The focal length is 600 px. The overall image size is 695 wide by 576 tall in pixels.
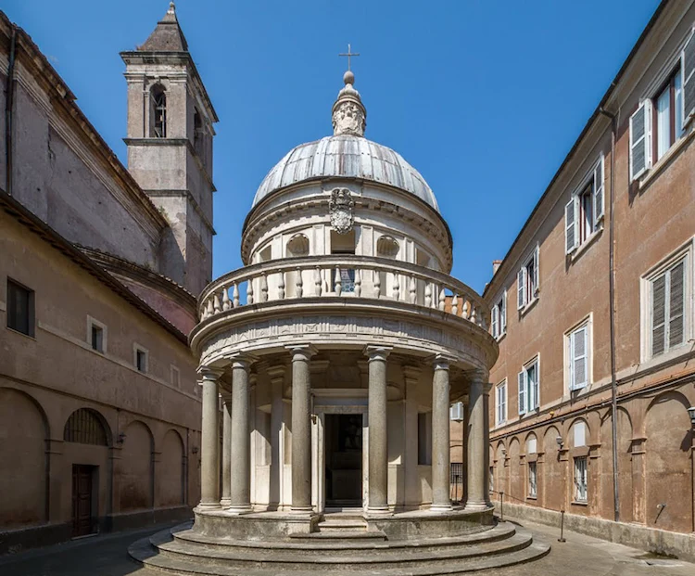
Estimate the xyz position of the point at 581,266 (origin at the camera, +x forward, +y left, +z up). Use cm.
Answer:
(2036, -788, 72)

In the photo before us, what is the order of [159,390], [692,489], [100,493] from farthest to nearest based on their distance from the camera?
[159,390] → [100,493] → [692,489]

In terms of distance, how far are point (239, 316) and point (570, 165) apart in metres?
13.3

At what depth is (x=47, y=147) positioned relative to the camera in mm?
23156

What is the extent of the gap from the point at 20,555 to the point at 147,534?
15.3 ft

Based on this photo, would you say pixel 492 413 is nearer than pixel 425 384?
No

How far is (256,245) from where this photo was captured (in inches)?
798

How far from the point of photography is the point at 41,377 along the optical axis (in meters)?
16.4

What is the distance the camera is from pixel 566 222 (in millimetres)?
21750

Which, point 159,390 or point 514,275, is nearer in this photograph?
point 159,390

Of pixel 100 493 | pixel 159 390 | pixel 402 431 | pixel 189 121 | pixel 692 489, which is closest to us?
pixel 692 489

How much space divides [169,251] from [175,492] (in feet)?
55.6

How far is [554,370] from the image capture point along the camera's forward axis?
898 inches

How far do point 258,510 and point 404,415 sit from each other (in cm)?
464

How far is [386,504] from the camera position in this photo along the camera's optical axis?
13766 mm

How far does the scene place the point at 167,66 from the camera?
133 feet

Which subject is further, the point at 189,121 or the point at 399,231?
the point at 189,121

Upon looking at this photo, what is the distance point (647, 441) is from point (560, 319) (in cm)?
757

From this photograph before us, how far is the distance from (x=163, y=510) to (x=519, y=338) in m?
17.3

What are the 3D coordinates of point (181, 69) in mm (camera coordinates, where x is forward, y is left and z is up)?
(40438, 11131, 14634)

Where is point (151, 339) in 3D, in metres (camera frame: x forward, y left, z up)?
(24.05, 7.80, -2.06)

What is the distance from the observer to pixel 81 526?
60.8ft

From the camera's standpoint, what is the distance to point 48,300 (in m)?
17.1
